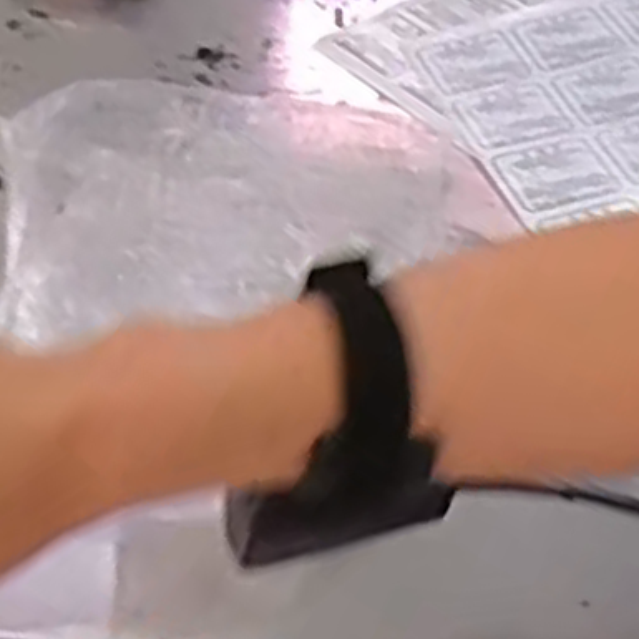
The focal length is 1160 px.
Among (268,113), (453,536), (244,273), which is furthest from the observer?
(268,113)

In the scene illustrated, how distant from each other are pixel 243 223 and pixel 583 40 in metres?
0.282

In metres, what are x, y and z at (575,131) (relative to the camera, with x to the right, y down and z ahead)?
(0.152, -0.112, 0.678)

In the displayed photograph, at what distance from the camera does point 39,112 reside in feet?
2.087

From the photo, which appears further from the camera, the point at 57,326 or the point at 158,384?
the point at 57,326

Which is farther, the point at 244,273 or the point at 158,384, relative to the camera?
the point at 244,273

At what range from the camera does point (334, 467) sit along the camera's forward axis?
323mm

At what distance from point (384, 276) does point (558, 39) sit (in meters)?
0.460

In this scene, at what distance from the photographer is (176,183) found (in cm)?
63.6

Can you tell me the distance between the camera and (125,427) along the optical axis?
312 millimetres

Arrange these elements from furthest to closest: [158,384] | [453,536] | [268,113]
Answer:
1. [268,113]
2. [453,536]
3. [158,384]

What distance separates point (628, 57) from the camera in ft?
2.376

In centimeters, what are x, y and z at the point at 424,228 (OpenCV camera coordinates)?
(5.6, -4.9, 61.5)

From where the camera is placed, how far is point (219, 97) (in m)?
0.694

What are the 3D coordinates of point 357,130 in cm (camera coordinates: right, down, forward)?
(2.3, -11.0, 67.3)

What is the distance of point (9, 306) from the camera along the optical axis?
19.64 inches

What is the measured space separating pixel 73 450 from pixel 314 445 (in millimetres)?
61

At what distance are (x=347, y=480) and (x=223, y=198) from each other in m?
0.325

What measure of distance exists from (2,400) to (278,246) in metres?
0.300

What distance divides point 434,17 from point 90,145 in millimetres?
265

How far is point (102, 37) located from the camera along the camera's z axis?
0.789 meters

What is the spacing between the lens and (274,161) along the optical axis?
63.9 centimetres

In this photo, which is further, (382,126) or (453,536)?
(382,126)
